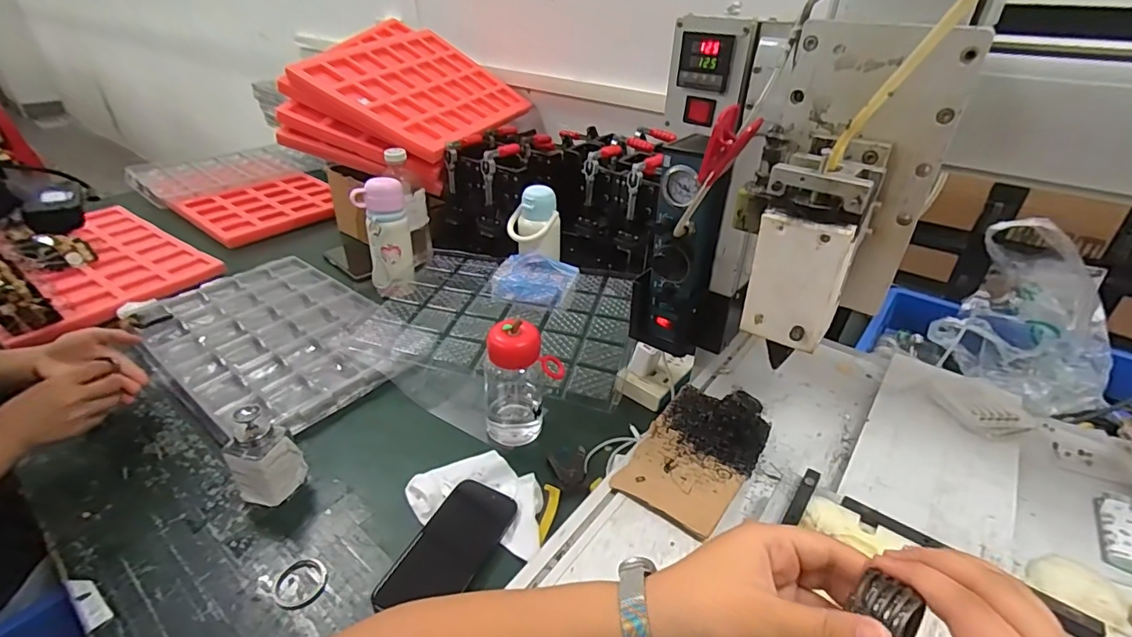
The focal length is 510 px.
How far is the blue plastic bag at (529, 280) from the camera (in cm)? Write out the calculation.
Opposite edges: (493, 273), (574, 285)
Real size across the line of sight ≈ 15.0 cm
Size in the image = √((574 - 493)² + (285 - 273)²) = 82 px
Distance from the camera = focal length × real size / size in the image = 510 × 15.0 / 82 = 93.3 cm
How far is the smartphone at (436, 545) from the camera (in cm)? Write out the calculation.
Opposite edges: (478, 482), (376, 611)
Real size across the line of sight ≈ 17.7 cm
Size in the image = √((478 - 376)² + (611 - 482)²) = 164 px
Distance from the camera = focal length × real size / size in the image = 510 × 17.7 / 164 = 55.0 cm
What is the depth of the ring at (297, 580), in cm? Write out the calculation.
Opposite edges: (272, 584), (327, 584)
Real size across the line of sight ≈ 5.5 cm
Size in the image = 327 - 272 = 55 px
Distance from the camera = focal length × real size / size in the image = 510 × 5.5 / 55 = 51.0 cm
